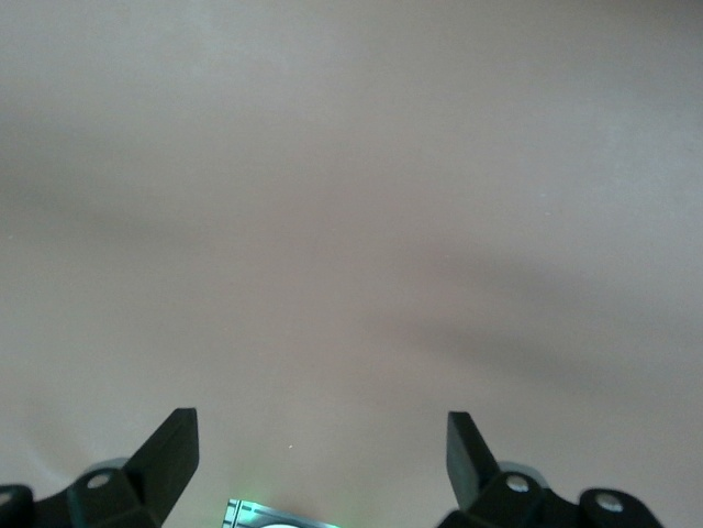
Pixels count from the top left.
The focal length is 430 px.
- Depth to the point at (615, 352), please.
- about 55.0 centimetres
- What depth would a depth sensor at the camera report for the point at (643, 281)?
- about 52.2 centimetres
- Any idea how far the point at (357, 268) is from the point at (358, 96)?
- about 20.4 centimetres
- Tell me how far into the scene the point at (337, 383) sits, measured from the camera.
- about 58.6 centimetres
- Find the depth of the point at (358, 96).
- about 47.9 centimetres
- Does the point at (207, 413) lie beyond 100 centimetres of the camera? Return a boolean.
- false
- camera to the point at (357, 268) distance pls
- about 53.7 centimetres
